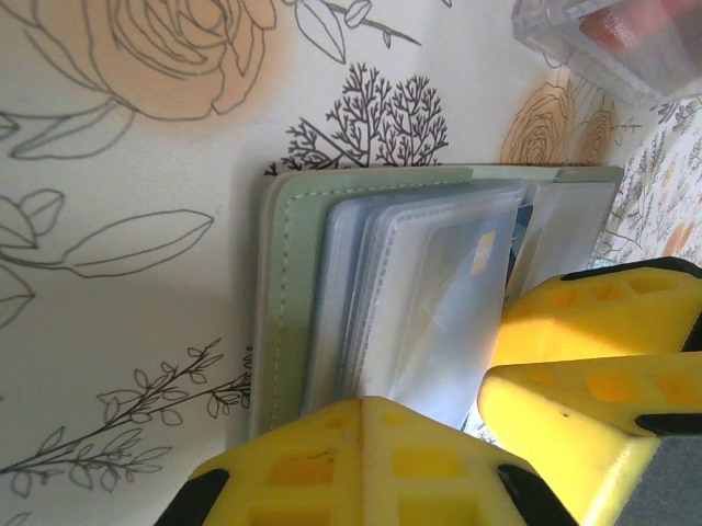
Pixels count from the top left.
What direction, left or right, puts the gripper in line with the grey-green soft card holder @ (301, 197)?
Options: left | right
left
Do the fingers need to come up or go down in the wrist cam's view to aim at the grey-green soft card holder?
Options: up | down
up
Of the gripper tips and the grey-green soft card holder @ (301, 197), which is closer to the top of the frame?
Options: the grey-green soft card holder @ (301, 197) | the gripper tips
the grey-green soft card holder @ (301, 197)
